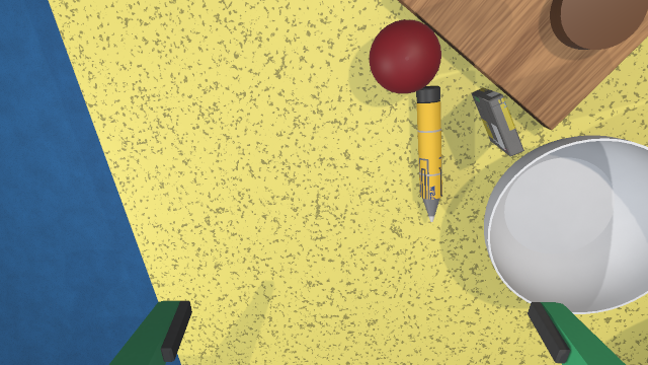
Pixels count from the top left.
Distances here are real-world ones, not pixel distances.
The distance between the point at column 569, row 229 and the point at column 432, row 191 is 11.2 centimeters.
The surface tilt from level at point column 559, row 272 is 48 degrees.
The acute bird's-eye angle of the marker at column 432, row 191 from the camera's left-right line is 84 degrees.
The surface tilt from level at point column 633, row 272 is 75 degrees.
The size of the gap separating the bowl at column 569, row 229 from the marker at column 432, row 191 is 3.4 centimeters.
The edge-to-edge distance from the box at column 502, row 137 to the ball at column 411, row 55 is 3.3 centimeters.
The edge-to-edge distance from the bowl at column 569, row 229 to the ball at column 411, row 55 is 8.0 centimeters.
